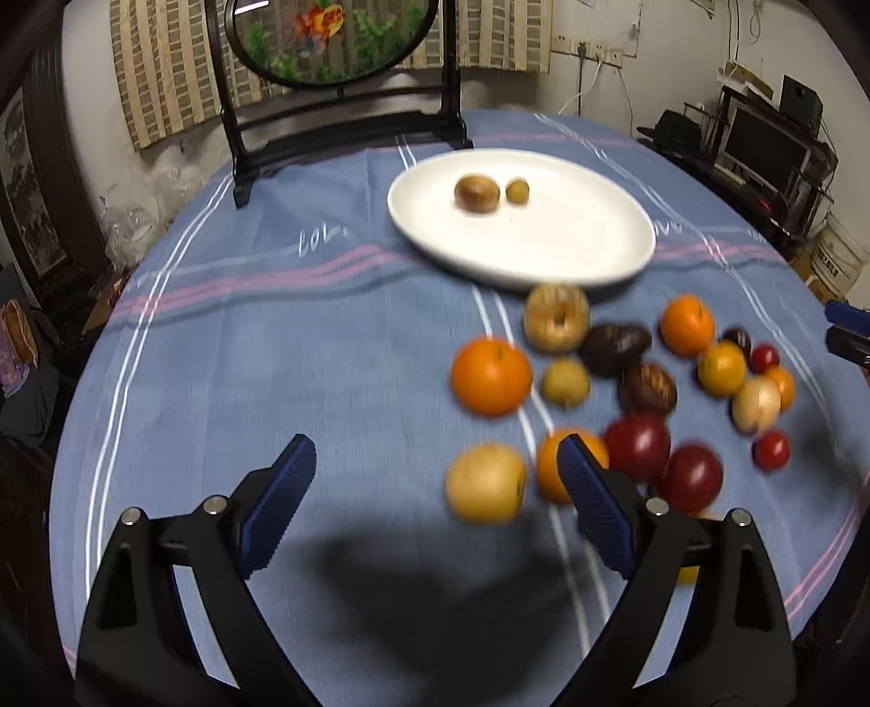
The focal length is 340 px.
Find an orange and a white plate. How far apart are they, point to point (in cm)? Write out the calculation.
Orange: at (490, 374), depth ≈ 16.5 cm
White plate: at (581, 229), depth ≈ 29.6 cm
Difference across the image ≈ 17.5 cm
Depth difference = 29.6 - 16.5 = 13.1 cm
Distance = √(difference across the image² + depth difference²) = √(17.5² + 13.1²) = 21.9 cm
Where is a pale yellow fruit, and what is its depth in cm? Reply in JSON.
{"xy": [484, 484], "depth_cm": 13.1}
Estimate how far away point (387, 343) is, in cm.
21.7
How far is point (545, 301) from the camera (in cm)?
19.2
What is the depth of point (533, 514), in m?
0.15
